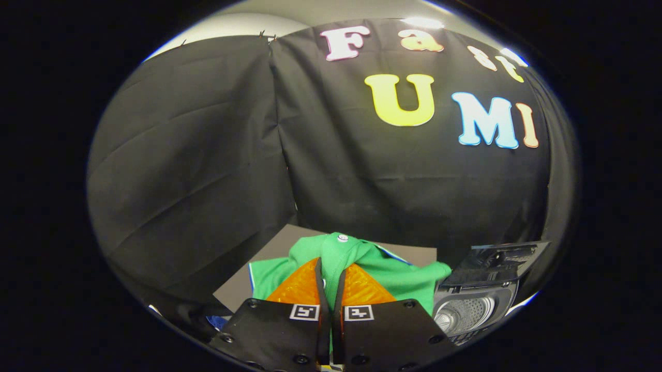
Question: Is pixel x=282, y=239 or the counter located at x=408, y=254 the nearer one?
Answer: The counter located at x=408, y=254

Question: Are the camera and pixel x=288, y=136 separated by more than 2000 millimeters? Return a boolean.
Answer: False

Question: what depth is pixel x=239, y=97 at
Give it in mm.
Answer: ~589 millimeters

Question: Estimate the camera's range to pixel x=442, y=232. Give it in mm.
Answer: ~784 millimeters

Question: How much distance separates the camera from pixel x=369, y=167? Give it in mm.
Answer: ~802 millimeters

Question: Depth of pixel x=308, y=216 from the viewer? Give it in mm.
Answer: ~1013 millimeters

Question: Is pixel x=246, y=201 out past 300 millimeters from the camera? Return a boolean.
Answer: True

